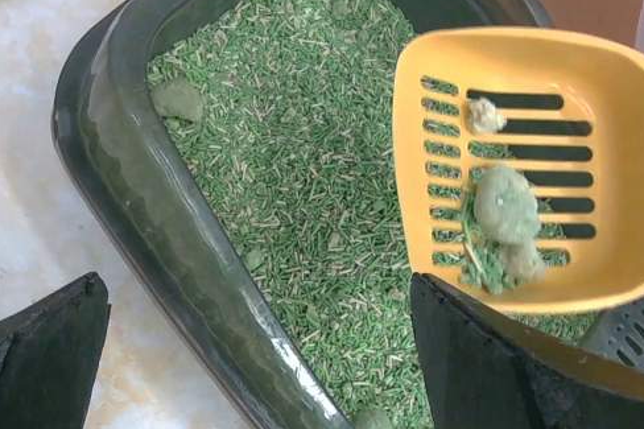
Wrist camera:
Checking alignment with the yellow slotted scoop located at (585, 102): does the arm go left or right?
(A) right
(B) left
(A) right

The distance from the gripper fingertips to the green litter located at (289, 151) is what?
(A) 48 millimetres
(B) 172 millimetres
(C) 91 millimetres
(B) 172 millimetres

Would a 150 millimetres advance of the TCP along its approach vector fall short of the yellow slotted scoop located at (585, 102)?
(A) Yes
(B) No
(B) No

